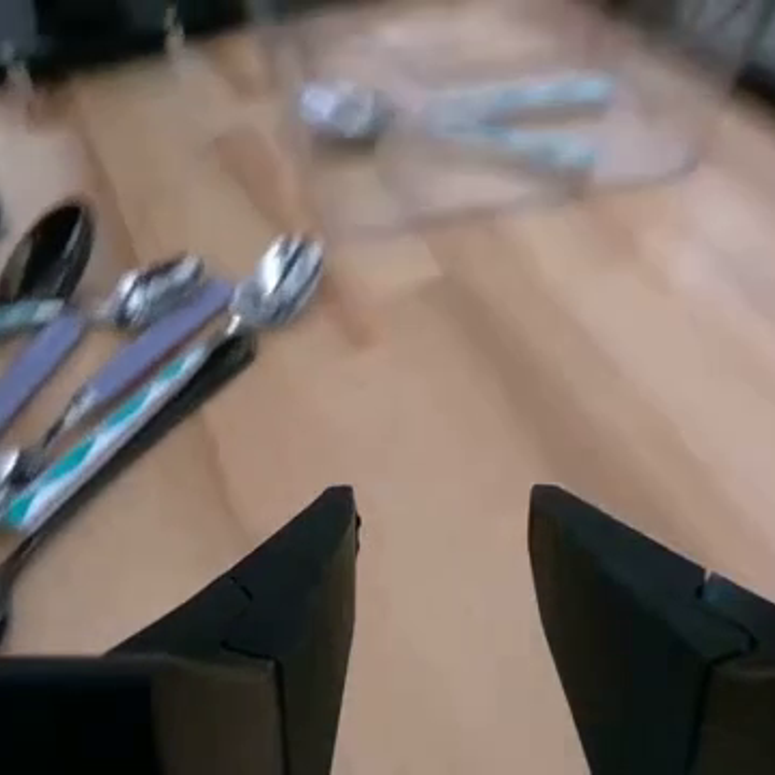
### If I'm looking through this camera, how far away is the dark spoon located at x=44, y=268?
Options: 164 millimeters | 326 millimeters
326 millimeters

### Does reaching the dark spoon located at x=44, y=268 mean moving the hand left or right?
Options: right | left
left

